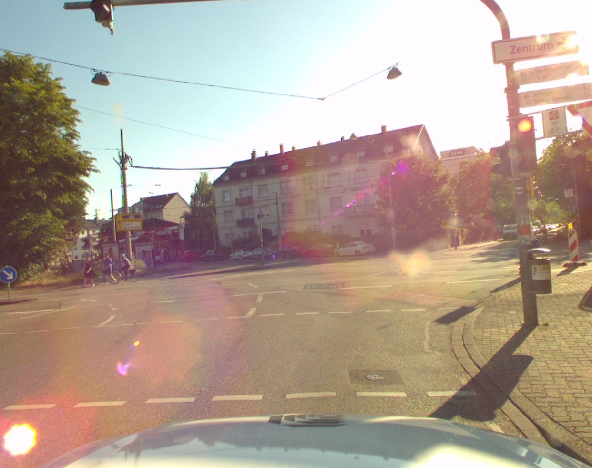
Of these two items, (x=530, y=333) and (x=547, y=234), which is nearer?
(x=530, y=333)

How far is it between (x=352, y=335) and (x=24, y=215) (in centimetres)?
2954

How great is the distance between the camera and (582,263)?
1537 cm

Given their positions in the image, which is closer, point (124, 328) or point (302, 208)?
point (124, 328)

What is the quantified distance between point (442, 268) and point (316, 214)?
54867 mm

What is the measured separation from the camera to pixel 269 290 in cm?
1376

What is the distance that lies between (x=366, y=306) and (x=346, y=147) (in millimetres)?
66298

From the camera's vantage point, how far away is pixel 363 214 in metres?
68.1

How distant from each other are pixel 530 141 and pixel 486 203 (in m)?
75.1

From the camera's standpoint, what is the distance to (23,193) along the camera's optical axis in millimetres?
28732

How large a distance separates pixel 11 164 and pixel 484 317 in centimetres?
3072

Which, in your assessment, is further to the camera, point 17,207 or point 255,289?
point 17,207

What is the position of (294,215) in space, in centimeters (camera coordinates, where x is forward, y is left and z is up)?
(7430, 26, 279)

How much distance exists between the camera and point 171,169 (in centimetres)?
3244

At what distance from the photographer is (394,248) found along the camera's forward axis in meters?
44.7

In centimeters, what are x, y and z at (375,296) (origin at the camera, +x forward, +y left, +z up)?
(1121, -194, -151)

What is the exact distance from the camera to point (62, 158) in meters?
32.1

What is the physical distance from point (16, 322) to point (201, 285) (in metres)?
6.62

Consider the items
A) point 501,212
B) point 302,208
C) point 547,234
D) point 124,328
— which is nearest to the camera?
point 124,328

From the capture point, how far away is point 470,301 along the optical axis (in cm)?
980

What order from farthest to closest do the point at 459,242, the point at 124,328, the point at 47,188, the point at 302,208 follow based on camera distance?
the point at 302,208 > the point at 459,242 > the point at 47,188 > the point at 124,328

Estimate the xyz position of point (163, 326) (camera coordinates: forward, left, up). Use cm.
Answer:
(891, 255, -175)

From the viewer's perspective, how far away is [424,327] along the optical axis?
754 centimetres
